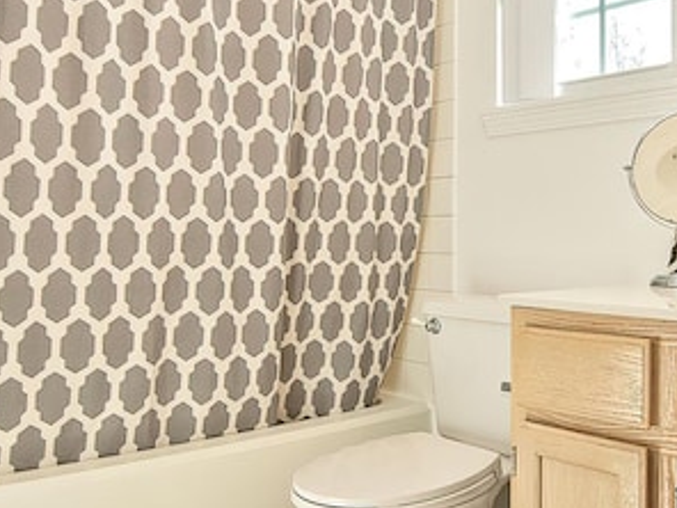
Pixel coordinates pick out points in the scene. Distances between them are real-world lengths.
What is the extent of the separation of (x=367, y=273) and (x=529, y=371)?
1009mm

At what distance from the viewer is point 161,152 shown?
1.97 m

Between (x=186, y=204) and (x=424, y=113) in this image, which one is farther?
(x=424, y=113)

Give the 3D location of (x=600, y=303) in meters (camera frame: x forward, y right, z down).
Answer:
(1.23, 0.44, 0.08)

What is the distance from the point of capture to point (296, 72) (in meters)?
2.17

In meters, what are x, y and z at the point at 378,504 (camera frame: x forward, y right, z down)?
(1.49, 0.08, 0.49)

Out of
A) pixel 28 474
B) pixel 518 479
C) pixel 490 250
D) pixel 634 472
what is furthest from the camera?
pixel 490 250

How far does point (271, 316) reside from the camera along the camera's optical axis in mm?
2130

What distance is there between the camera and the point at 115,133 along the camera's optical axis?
191cm

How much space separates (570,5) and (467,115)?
453 millimetres

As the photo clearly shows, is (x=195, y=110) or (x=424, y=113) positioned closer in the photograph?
(x=195, y=110)

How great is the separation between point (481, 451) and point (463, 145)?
3.29 ft

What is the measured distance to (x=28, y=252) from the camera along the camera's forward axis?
1.82 meters

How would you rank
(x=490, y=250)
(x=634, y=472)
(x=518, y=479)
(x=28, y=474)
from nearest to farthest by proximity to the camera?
(x=634, y=472)
(x=518, y=479)
(x=28, y=474)
(x=490, y=250)

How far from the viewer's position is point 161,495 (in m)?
1.91

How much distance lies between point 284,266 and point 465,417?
2.14 ft

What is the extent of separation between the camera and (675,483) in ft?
3.62

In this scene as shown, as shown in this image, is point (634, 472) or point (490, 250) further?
point (490, 250)

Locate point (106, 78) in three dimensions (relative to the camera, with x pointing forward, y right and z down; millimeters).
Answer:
(1893, -524, -409)

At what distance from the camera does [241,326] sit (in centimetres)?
210

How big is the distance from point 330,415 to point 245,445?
326mm

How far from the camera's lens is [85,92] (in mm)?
1874

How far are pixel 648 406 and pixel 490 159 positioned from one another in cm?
120
